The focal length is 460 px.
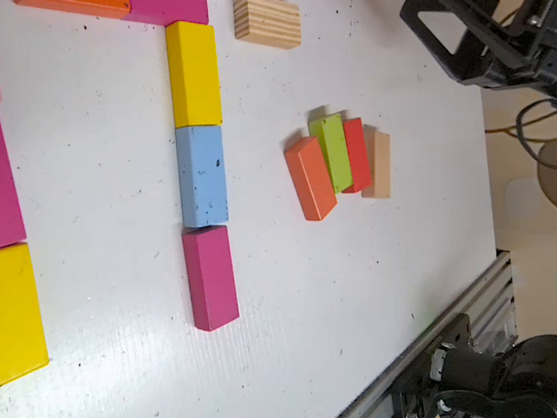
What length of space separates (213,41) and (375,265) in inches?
10.87

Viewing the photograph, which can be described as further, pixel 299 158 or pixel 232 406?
pixel 299 158

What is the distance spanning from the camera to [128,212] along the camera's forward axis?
25.8 cm

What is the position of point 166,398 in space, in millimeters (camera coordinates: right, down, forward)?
(-71, 111, 279)

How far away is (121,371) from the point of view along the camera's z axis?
25.4cm

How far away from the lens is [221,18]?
319 millimetres

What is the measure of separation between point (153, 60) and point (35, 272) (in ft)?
0.453

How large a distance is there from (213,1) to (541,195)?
0.628 m

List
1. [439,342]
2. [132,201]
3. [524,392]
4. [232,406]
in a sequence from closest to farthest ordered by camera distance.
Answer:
[132,201] → [232,406] → [524,392] → [439,342]

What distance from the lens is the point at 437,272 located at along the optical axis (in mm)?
591

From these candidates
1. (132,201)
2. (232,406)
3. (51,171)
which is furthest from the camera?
(232,406)

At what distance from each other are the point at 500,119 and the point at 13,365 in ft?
2.460

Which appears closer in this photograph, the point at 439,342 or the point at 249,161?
the point at 249,161

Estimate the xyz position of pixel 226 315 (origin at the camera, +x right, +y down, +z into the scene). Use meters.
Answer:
(-0.036, 0.066, 0.301)

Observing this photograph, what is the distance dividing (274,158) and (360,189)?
10.6cm

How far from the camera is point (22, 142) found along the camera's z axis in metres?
0.211

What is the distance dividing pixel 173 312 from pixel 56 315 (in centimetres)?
7.7

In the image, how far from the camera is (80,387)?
0.769ft

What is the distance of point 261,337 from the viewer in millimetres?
348

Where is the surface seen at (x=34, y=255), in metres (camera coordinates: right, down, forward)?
(-0.125, 0.022, 0.215)

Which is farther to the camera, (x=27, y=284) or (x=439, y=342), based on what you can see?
(x=439, y=342)

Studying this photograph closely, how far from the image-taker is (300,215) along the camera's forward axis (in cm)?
38.7

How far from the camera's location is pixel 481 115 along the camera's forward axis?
70.9 centimetres
